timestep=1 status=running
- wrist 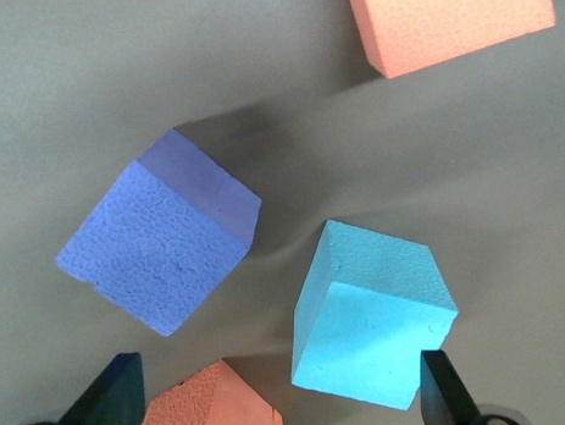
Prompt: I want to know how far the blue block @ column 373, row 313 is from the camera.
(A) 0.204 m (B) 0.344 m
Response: A

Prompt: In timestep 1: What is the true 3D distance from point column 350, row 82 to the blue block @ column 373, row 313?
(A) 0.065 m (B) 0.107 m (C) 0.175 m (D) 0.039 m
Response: B

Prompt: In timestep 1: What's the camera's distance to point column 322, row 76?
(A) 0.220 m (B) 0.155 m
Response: A

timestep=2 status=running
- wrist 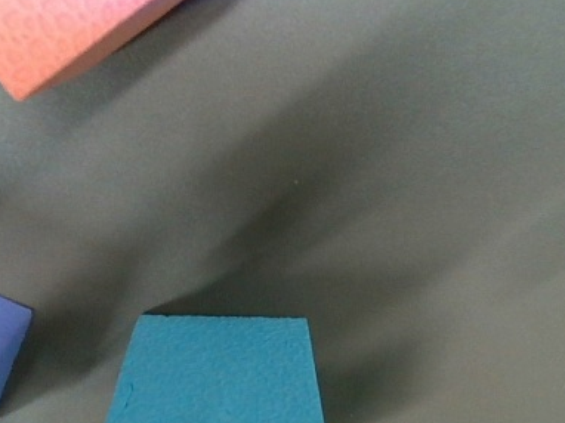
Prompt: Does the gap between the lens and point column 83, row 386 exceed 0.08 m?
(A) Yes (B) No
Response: A

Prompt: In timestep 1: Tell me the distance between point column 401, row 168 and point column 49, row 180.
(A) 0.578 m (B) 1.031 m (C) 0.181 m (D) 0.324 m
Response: C

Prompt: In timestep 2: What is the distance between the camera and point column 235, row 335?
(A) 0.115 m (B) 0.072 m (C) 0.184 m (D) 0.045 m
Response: C

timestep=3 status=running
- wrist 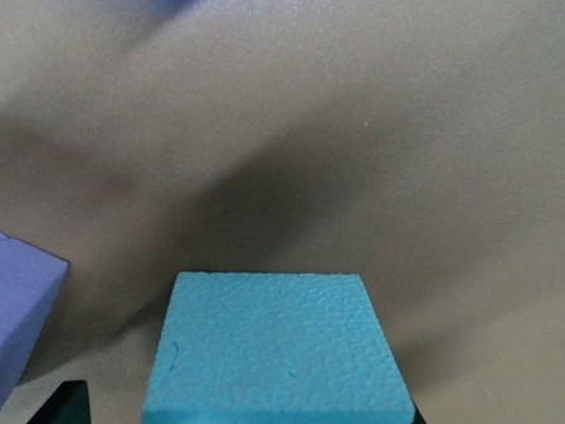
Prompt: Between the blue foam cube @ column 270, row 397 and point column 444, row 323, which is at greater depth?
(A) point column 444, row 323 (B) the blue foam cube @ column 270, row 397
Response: A

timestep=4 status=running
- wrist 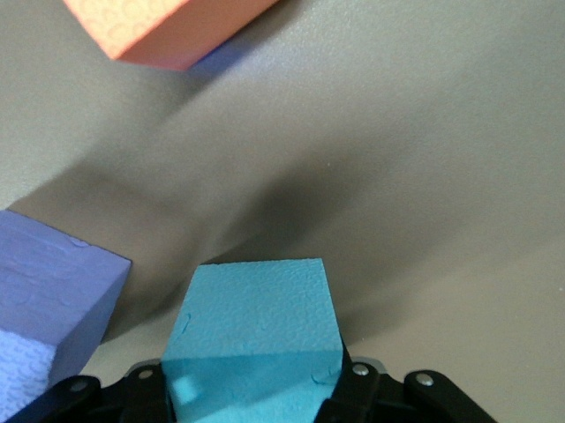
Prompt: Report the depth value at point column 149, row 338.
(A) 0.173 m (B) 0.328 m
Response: A

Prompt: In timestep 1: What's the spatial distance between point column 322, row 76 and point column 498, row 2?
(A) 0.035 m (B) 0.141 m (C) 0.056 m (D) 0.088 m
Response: D

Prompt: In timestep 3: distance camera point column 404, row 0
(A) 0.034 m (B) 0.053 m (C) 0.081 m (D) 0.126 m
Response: D

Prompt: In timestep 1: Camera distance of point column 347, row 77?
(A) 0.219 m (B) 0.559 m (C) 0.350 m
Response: A

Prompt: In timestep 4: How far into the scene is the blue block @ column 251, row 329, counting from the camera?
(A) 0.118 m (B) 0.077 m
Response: A

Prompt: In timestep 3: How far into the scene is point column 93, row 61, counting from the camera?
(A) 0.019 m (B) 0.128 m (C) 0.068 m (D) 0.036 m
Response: B

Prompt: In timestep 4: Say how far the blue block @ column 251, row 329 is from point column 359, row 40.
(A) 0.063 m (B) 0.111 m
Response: B

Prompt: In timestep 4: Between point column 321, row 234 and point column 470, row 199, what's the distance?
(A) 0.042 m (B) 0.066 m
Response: B

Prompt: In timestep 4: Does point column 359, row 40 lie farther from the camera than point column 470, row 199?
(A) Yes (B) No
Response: B

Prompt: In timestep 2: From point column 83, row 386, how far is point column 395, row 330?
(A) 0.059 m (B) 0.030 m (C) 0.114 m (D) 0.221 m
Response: C

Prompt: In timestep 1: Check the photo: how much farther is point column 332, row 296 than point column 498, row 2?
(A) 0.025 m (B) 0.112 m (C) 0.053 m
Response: C

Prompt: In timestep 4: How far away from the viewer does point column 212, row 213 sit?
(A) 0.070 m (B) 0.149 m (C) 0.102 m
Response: B

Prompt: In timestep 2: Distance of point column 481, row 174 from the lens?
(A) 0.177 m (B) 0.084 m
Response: A

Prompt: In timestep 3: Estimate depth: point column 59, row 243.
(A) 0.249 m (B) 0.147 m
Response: B

